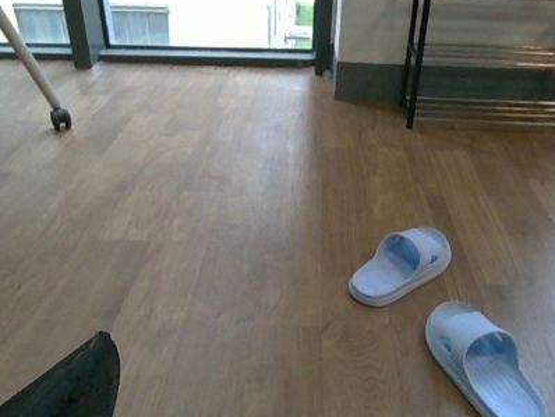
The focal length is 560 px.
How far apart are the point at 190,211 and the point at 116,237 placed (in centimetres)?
15.7

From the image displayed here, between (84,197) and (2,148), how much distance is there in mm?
400

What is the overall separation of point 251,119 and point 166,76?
21.60 inches

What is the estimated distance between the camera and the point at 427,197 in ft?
3.809

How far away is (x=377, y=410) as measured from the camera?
69.3 cm

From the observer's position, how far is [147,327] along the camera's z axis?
0.829 m

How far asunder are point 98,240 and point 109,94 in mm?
885

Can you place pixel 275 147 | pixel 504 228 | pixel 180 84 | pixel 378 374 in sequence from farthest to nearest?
pixel 180 84, pixel 275 147, pixel 504 228, pixel 378 374

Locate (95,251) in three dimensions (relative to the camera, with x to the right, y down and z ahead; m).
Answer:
(-0.329, 0.079, 1.009)

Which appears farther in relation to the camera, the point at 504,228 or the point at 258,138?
the point at 258,138

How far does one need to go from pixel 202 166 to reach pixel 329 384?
71.1 centimetres

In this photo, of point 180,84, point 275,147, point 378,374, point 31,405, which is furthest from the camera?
point 180,84

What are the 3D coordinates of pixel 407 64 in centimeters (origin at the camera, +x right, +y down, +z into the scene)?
(36.5, -40.0, 156.5)

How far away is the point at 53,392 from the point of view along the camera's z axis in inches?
3.14

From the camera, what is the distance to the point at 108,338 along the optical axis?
9.5cm

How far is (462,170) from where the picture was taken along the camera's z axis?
1271 millimetres

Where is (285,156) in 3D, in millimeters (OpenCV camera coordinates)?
(19, -123, 1349)

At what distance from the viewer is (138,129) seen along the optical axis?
153.3 cm

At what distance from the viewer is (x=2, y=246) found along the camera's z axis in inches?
40.74

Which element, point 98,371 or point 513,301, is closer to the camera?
point 98,371

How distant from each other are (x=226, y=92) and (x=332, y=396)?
1.256 m

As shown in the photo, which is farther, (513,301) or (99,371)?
(513,301)

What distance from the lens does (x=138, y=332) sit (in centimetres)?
82.0
